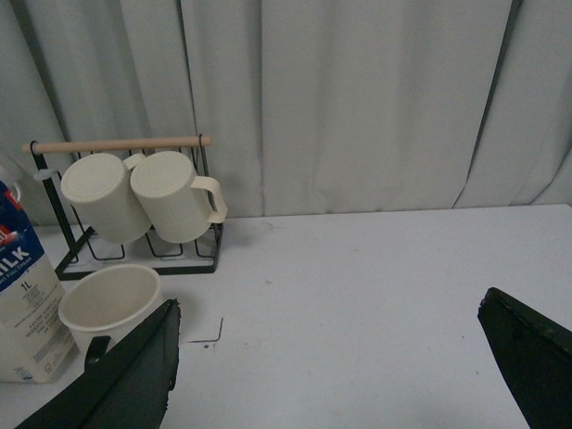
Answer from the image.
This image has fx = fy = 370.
Quick one: how much further out is point (373, 239) than the cup at pixel (111, 302)? By about 18.2 cm.
Quick one: how much further out is point (248, 268) than point (217, 202)? By about 7.1 cm.
camera to point (357, 333) longer than camera to point (380, 87)? no
depth of point (205, 170) That's 51.5 cm.
Please report the distance between the lens and point (162, 77). It's about 48.2 cm away.
